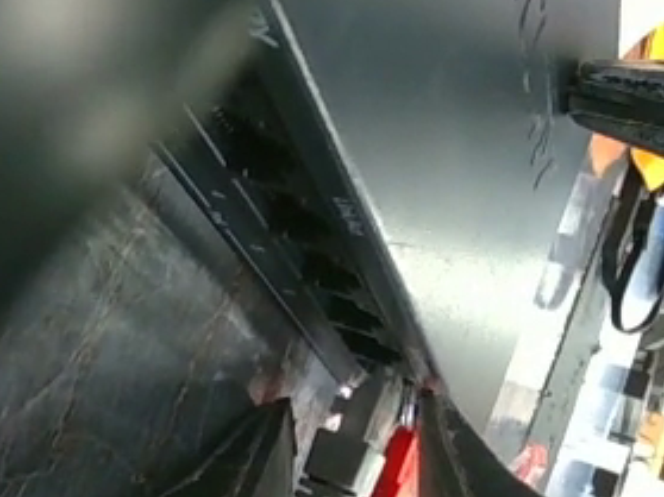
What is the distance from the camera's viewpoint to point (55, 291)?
0.308ft

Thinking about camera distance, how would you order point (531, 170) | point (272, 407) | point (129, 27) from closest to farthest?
point (129, 27) → point (272, 407) → point (531, 170)

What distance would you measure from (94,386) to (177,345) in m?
0.016

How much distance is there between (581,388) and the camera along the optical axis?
22.14 inches

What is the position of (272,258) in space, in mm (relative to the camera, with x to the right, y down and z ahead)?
(-8, 1, 122)

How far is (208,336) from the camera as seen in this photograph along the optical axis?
4.95 inches

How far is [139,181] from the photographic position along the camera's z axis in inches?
4.02

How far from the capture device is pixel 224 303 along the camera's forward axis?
0.419 ft

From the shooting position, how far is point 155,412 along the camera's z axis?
0.118 meters

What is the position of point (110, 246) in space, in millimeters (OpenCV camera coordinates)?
(-24, 0, 100)

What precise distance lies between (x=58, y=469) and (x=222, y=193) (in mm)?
35

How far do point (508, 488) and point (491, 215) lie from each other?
0.054 m

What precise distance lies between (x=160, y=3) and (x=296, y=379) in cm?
9.8

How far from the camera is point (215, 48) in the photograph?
7.4 cm

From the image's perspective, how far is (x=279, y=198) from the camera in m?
0.102

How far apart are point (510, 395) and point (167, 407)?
265 mm

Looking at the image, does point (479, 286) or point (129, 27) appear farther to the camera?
point (479, 286)

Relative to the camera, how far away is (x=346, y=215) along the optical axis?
97 millimetres

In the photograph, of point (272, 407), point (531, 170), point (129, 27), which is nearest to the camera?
point (129, 27)

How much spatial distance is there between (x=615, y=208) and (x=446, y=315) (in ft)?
1.289

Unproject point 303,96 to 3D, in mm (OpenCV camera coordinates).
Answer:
(-2, -13, 79)
